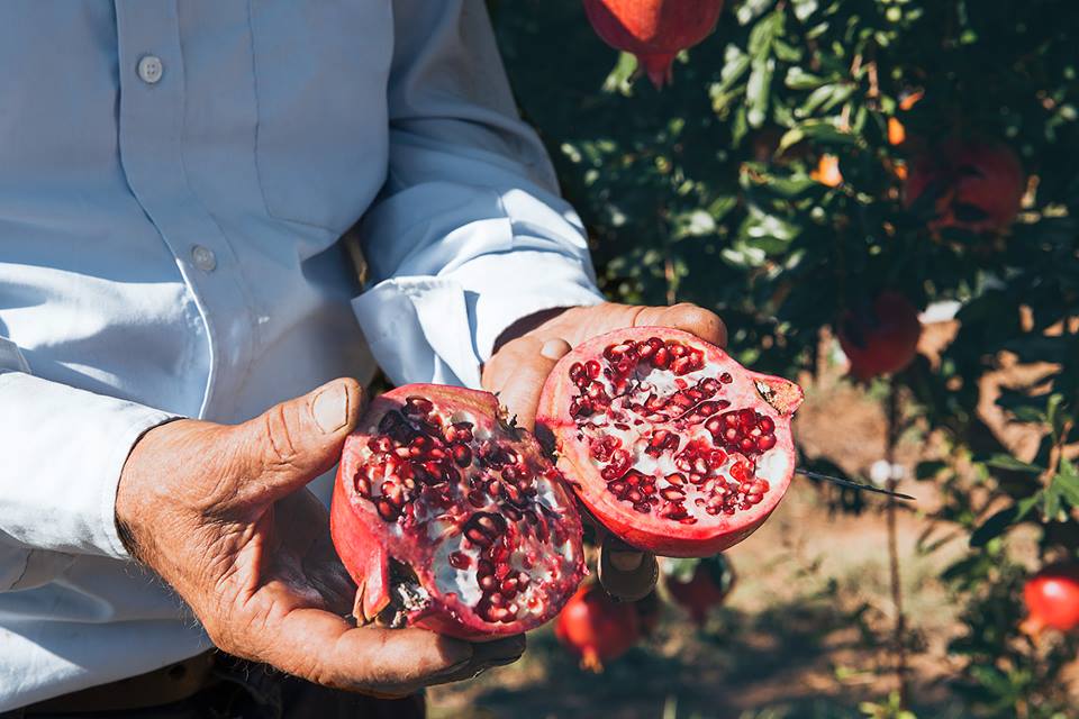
- please estimate depth for the shirt cuff located at 463,312
(A) 601 cm (B) 84 cm (C) 311 cm (D) 161 cm
- B
